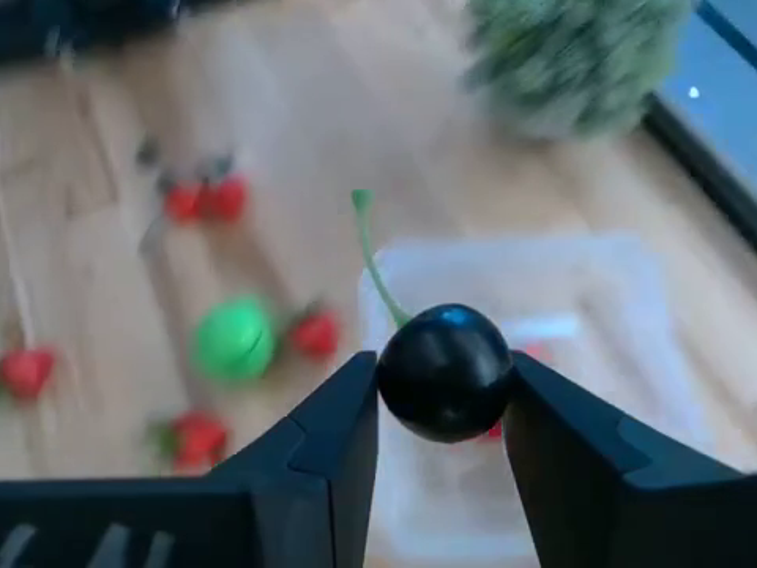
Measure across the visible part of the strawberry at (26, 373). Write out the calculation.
Physical size ≈ 3.1 cm
Opposite edges: (26, 349), (26, 399)
Size in the image = 399 − 349 = 50 px
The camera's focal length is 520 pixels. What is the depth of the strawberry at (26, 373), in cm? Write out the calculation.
Distance = focal length × physical size / size in the image = 520 × 3.1 / 50 = 32.2 cm
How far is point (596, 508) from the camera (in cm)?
6.5
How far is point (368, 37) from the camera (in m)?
0.468
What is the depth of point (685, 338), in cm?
34.8
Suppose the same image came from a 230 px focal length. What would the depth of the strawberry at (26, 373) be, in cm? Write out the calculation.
Distance = focal length × physical size / size in the image = 230 × 3.1 / 50 = 14.3 cm
